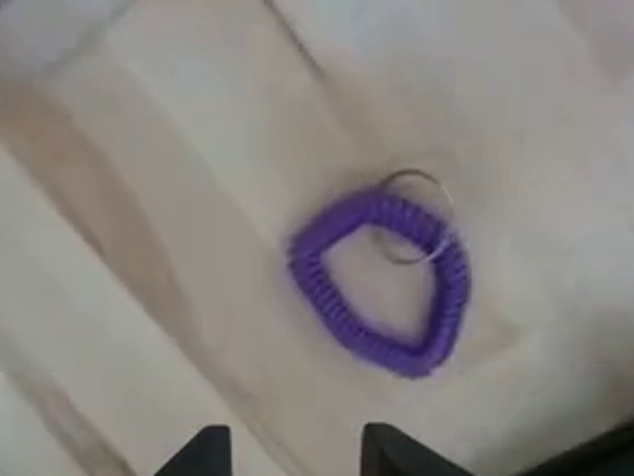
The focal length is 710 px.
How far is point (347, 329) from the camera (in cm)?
20.0
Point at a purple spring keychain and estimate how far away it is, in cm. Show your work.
Location: (373, 206)
Edges: (345, 198), (449, 354)
Size in pixels = √((449 − 345)² + (354 − 198)²) = 187 px
Actual size ≈ 5.2 cm
Distance from the camera = focal length × actual size / size in pixels = 710 × 5.2 / 187 = 19.7 cm
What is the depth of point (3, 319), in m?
0.227
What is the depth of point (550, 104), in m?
0.165
